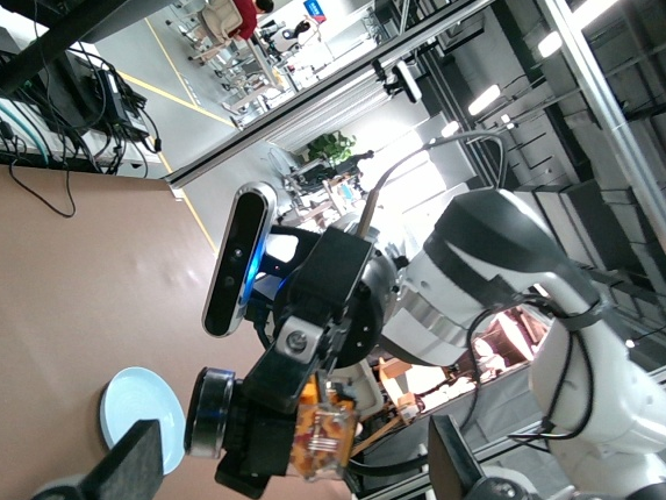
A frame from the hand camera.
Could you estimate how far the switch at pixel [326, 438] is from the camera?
Around 286 mm.
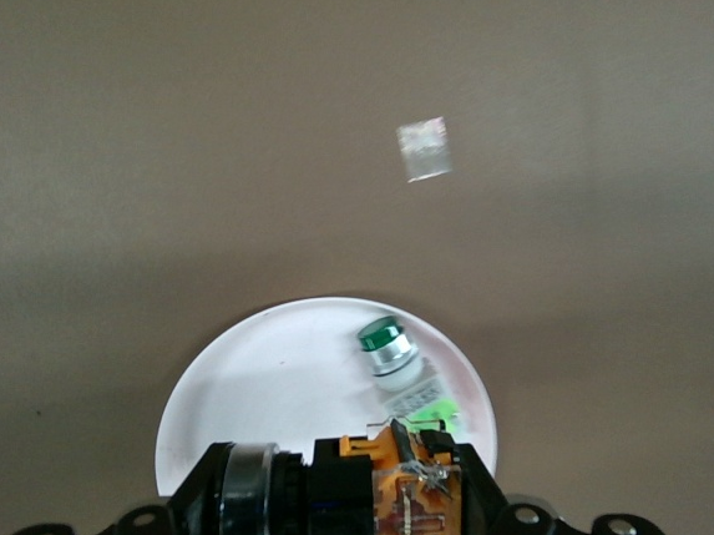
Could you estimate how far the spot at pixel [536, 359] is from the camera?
Around 283 mm.
